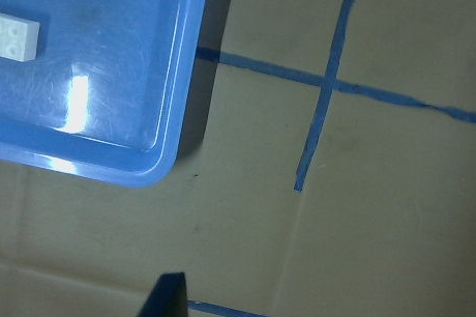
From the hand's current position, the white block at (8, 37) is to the left.
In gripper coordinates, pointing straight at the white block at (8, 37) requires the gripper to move up.
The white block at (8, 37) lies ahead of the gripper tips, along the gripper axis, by 241 mm.
